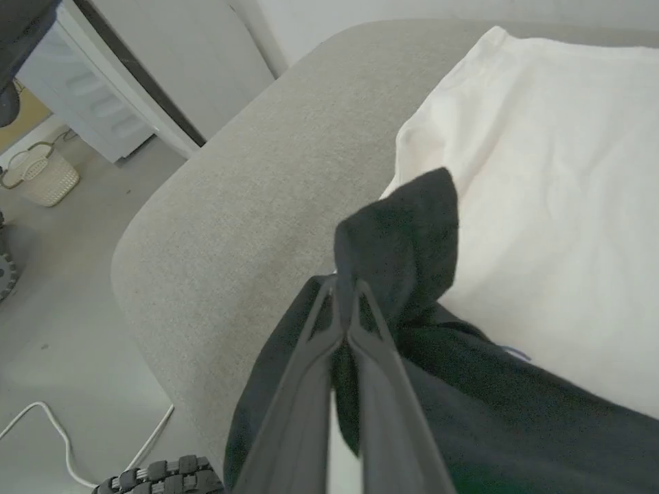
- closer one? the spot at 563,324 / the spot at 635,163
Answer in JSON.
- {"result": "spot at 563,324"}
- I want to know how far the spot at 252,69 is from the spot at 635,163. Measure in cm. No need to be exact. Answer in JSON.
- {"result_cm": 114}
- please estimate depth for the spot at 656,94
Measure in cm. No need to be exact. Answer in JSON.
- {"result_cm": 20}
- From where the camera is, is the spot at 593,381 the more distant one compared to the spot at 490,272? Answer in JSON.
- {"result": false}
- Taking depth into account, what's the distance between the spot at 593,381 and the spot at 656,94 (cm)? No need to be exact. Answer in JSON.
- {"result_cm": 20}
